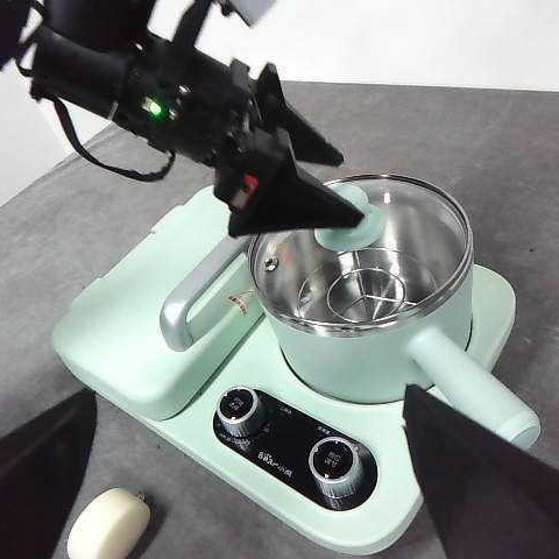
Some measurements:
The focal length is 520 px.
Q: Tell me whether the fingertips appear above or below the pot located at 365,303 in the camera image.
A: Below
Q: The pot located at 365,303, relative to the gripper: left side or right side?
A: Right
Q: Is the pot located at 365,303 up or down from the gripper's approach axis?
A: Down
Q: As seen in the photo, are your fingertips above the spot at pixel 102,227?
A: No
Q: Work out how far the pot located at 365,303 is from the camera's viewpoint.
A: 15.1 in
